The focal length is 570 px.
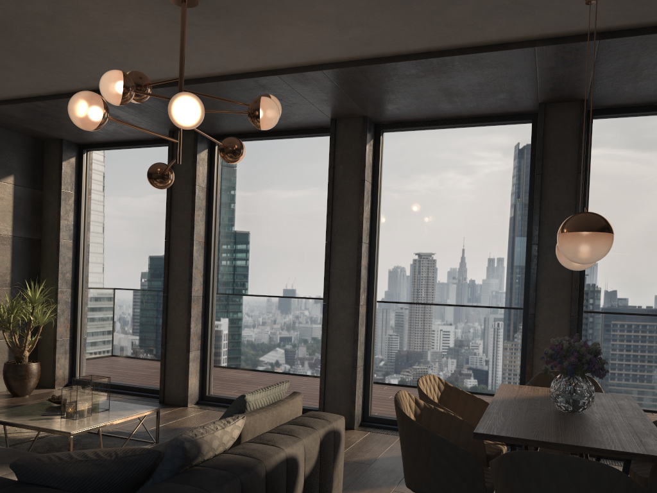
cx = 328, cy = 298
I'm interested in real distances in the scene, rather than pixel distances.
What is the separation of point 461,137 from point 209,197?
2.80 meters

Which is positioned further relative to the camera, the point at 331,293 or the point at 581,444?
the point at 331,293

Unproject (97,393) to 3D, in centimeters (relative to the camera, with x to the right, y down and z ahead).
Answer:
(-178, 73, 436)

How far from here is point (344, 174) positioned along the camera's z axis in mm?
5515

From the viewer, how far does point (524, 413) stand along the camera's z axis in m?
2.83

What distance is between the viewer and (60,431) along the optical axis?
3.82 m

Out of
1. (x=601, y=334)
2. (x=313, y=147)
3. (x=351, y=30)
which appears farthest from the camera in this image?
(x=313, y=147)

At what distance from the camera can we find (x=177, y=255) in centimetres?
623

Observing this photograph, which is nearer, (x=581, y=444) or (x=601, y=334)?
(x=581, y=444)

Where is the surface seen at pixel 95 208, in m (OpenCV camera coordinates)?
(-2.87, -1.10, 6.99)

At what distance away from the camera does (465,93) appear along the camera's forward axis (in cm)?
468

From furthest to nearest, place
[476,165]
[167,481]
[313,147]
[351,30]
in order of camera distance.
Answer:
[313,147] > [476,165] > [351,30] > [167,481]

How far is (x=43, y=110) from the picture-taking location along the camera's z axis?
223 inches

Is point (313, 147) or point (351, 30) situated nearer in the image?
point (351, 30)

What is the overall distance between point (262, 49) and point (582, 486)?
3544 millimetres

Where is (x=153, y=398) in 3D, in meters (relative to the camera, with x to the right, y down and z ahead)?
(-2.02, 1.15, 6.54)

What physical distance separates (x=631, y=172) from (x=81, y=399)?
481 centimetres

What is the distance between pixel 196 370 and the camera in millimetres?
6272

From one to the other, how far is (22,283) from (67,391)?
3.24 meters

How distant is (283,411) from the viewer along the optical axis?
324cm

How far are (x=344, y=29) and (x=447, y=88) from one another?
47.6 inches

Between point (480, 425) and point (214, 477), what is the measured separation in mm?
1177

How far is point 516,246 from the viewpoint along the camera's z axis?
5194 mm
